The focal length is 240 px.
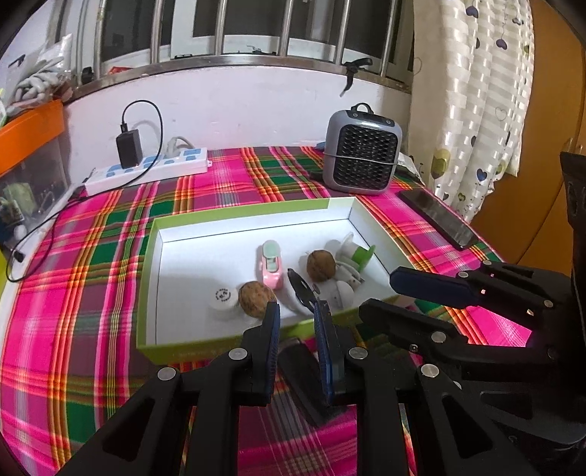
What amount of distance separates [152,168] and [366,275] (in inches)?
14.75

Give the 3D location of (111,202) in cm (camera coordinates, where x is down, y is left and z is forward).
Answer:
(-6.2, 30.1, 30.0)

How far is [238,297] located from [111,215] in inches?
10.07

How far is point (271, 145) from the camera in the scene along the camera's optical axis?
518 mm

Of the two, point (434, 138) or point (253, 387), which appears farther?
point (434, 138)

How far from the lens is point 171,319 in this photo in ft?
0.554

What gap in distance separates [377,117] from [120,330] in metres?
0.402

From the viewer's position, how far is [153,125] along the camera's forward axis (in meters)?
0.391

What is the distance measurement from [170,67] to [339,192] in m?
0.418

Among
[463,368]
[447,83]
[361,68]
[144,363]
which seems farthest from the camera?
[361,68]

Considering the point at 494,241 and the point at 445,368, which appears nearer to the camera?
the point at 445,368

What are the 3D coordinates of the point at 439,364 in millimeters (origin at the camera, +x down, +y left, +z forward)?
(50, -58, 69)

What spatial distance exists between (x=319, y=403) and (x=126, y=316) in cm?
17.5

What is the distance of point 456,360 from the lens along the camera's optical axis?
0.066 meters

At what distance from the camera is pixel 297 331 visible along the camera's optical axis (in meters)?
0.154

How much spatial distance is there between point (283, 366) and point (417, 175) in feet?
1.550

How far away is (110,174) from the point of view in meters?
0.322

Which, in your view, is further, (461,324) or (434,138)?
(434,138)

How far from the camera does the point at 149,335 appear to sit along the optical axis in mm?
140

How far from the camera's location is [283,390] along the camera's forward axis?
14.0 centimetres

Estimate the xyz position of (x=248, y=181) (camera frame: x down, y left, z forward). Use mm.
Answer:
(-91, 72, 367)

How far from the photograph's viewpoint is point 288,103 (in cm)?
46.4

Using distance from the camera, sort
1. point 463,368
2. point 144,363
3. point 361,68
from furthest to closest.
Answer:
point 361,68
point 144,363
point 463,368
